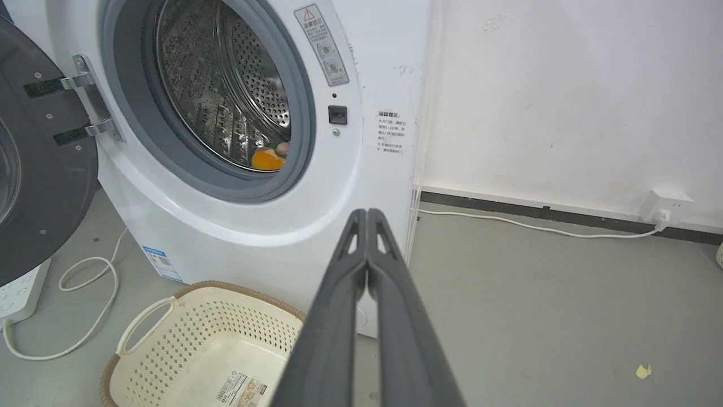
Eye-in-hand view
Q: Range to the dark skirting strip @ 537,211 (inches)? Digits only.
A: 33.6
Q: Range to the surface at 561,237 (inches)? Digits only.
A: 32.0
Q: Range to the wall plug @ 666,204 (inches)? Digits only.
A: 28.7
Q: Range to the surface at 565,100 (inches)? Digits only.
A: 26.8
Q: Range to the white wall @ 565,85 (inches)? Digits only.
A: 26.1
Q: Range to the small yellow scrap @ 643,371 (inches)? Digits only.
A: 20.2
